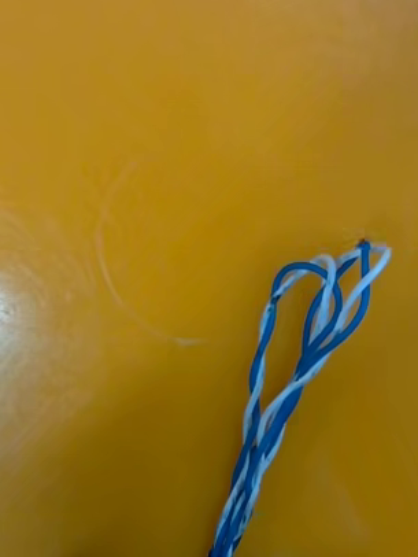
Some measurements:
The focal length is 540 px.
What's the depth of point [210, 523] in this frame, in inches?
3.7 inches
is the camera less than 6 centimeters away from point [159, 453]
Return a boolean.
False
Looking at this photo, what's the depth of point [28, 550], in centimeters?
9.6 centimeters
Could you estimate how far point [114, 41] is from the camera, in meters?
0.082 meters
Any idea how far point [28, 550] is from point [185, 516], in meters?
0.030 meters
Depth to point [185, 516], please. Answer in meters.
0.095 meters
